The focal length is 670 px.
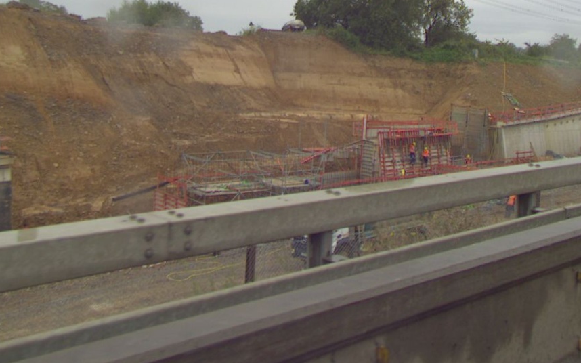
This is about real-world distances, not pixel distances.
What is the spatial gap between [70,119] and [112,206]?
11.5 metres

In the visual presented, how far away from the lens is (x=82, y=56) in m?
61.6

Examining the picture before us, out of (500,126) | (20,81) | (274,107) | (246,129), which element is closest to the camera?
(20,81)

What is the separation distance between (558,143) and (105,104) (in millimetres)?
50527

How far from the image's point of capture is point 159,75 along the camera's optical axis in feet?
222

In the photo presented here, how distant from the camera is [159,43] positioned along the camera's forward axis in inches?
2827

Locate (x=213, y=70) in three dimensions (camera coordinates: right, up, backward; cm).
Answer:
(-851, 1174, -7297)

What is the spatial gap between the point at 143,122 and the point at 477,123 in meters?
35.3

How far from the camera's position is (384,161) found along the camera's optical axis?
55.7 meters

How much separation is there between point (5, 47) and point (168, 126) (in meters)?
15.6

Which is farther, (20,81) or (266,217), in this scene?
(20,81)

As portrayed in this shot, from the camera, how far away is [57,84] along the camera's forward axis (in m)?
55.5

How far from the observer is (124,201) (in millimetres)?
46158

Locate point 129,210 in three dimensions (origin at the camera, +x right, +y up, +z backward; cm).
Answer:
(-1090, -180, -4575)

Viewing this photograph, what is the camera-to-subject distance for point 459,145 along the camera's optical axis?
73.1 metres

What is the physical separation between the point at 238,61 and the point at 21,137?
105 feet

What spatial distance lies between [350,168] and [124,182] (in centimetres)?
1838

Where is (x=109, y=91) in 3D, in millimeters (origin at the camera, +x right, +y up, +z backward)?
(-16635, 7867, -60652)

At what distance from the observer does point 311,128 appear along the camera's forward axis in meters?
68.4

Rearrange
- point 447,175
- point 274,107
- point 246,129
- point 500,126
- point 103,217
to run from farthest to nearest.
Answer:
point 274,107
point 500,126
point 246,129
point 447,175
point 103,217

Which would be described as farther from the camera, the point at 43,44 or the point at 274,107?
the point at 274,107

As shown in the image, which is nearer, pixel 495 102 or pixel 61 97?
pixel 61 97

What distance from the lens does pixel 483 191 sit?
5264 centimetres
